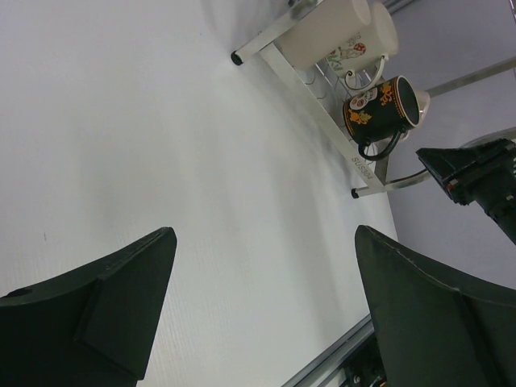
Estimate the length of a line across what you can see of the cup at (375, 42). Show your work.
Actual size ≈ 13.6 cm
Edges: (344, 78), (393, 23)
Size in pixels = √((393 - 344)² + (78 - 23)²) = 74 px
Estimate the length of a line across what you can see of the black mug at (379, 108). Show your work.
Actual size ≈ 11.3 cm
Edges: (370, 89), (397, 143)
Size in pixels = √((397 - 370)² + (143 - 89)²) = 60 px
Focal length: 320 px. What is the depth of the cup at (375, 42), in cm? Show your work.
Distance from the camera = focal length × actual size / size in pixels = 320 × 13.6 / 74 = 58.8 cm
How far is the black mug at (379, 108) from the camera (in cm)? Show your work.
Distance from the camera = focal length × actual size / size in pixels = 320 × 11.3 / 60 = 60.3 cm
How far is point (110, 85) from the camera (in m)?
0.361
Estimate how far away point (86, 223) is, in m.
0.318
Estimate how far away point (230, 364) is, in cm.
40.1
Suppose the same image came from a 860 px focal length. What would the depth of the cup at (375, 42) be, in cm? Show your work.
Distance from the camera = focal length × actual size / size in pixels = 860 × 13.6 / 74 = 158.1 cm
